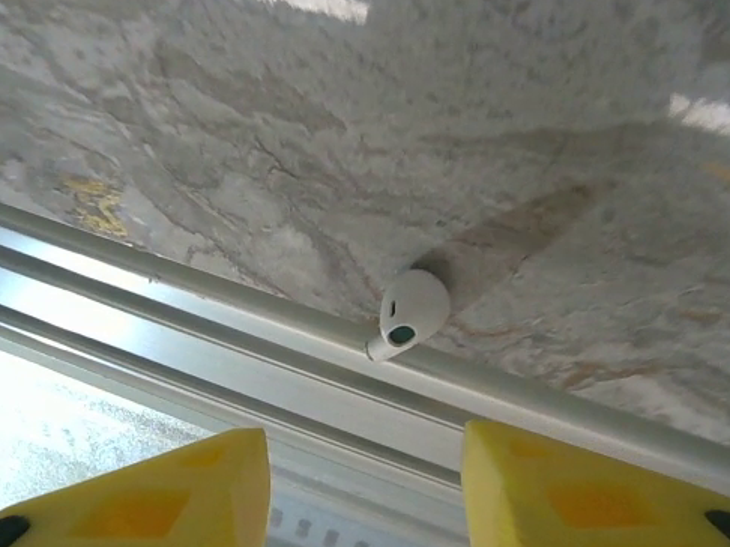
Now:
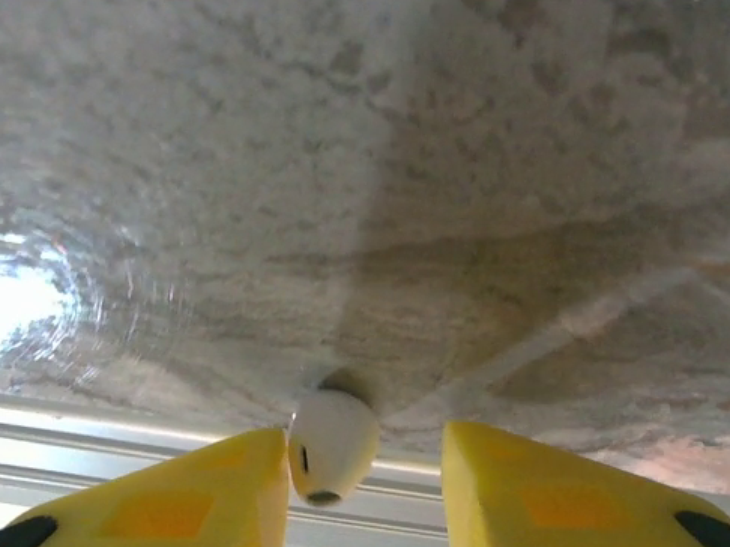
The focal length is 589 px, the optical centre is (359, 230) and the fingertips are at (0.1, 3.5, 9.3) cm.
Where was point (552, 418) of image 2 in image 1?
[597, 327]
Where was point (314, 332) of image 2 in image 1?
[434, 212]
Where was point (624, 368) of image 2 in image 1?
[657, 273]
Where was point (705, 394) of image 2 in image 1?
[720, 309]
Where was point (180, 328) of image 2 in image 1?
[338, 200]
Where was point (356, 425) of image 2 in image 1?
[433, 312]
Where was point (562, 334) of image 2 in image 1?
[613, 230]
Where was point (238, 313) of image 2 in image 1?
[384, 188]
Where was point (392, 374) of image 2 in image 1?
[481, 264]
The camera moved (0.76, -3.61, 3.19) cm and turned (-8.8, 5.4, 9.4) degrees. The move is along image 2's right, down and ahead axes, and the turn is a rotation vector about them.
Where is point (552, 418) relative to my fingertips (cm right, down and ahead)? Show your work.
Same point in image 1: (597, 327)
Lens distortion: small
With the camera's turn undone = (597, 327) rotated by (8.8, -5.4, -9.4) degrees = (538, 200)
Shift in y = 200 - 418 = -218 px
Pixels from centre = 200 - 230 = -30 px
Depth = (focal length * move down - pixels from centre * move ahead) / shift = (589 * (-3.61) - (-30) * 3.19) / (-218) = (-2126.29 - (-95.7)) / (-218) = -2030.59 / (-218) = 9.3 cm
Right of the camera = (x - centre x) * depth / focal length = (552 - 359) * 9.3 / 589 = 3.0 cm
Down from the camera = (y - centre y) * depth / focal length = (418 - 230) * 9.3 / 589 = 3.0 cm
Offset = (right, down, depth) - fingertips = (3.0, 3.0, 9.3) - (0.1, 3.5, 9.3) = (2.9, -0.5, 0.0) cm
If I closed now, would that point be between the fingertips? maybe
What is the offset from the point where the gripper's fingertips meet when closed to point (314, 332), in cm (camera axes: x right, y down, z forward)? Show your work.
Same point in image 1: (434, 212)
Lens distortion: small
With the camera's turn undone = (434, 212) rotated by (8.8, -5.4, -9.4) degrees = (368, 113)
Shift in y = 113 - 332 = -219 px
Pixels from centre = 113 - 230 = -117 px
Depth = (focal length * move down - pixels from centre * move ahead) / shift = (589 * (-3.61) - (-117) * 3.19) / (-219) = (-2126.29 - (-373.23)) / (-219) = -1753.06 / (-219) = 8.0 cm
Right of the camera = (x - centre x) * depth / focal length = (314 - 359) * 8.0 / 589 = -0.6 cm
Down from the camera = (y - centre y) * depth / focal length = (332 - 230) * 8.0 / 589 = 1.4 cm
Offset = (right, down, depth) - fingertips = (-0.6, 1.4, 8.0) - (0.1, 3.5, 9.3) = (-0.7, -2.1, -1.3) cm
If I closed now, would that point be between the fingertips? no
